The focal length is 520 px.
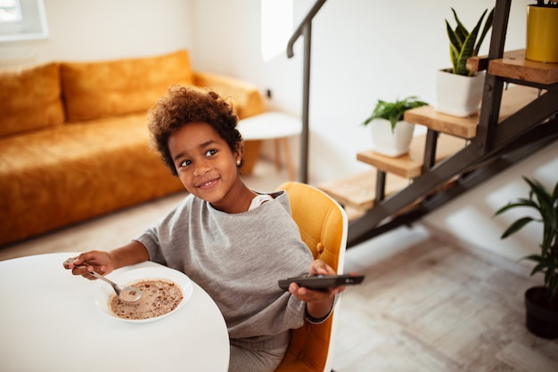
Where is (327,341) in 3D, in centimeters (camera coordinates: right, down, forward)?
(11, 36, 121)

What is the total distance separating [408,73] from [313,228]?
1.54m

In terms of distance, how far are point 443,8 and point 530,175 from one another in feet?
2.78

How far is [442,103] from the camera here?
6.04 ft

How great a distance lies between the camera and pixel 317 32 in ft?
10.00

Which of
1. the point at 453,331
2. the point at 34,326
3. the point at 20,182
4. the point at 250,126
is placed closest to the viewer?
the point at 34,326

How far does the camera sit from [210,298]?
3.72 feet

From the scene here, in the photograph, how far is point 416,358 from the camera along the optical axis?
194 cm

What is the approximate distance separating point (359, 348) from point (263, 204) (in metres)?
1.02

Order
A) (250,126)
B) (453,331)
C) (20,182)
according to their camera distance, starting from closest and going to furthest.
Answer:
(453,331) → (20,182) → (250,126)

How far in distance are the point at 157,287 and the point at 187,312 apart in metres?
0.13

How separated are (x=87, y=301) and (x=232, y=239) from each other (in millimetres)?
343

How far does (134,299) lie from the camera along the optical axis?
44.9 inches

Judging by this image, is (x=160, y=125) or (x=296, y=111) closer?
(x=160, y=125)

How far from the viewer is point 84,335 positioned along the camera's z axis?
1040 millimetres

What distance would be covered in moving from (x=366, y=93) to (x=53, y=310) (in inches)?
84.7

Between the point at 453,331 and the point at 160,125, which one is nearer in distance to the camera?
the point at 160,125

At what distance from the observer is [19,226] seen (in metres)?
2.73

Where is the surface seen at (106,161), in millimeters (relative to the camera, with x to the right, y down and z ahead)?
(-981, -139, 2979)

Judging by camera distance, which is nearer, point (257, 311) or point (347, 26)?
point (257, 311)

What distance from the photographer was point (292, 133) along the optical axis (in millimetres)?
3197

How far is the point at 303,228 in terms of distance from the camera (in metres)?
1.39

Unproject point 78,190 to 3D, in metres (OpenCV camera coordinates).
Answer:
(-1.11, 0.03, 2.90)
